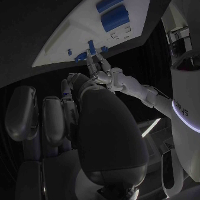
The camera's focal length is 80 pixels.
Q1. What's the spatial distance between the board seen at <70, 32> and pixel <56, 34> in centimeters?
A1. 2.9 centimetres

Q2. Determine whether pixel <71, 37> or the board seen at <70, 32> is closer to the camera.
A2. The board seen at <70, 32>

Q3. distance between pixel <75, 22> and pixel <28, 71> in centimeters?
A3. 25.9 centimetres

